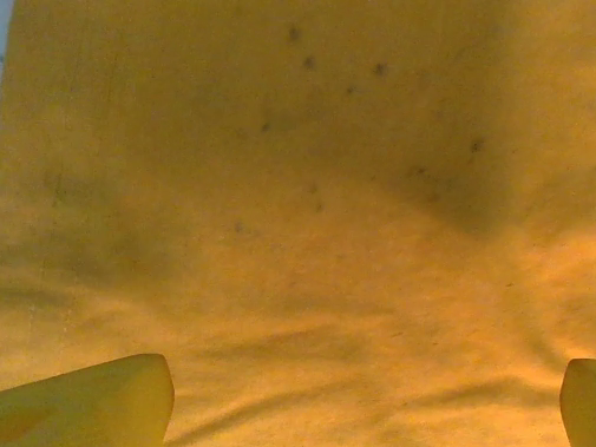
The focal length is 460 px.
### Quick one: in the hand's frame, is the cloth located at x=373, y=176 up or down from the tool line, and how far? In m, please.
Shift 0.029 metres up.

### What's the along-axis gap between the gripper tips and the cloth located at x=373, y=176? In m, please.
0.040 metres ahead.

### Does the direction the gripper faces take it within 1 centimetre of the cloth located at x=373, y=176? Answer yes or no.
no

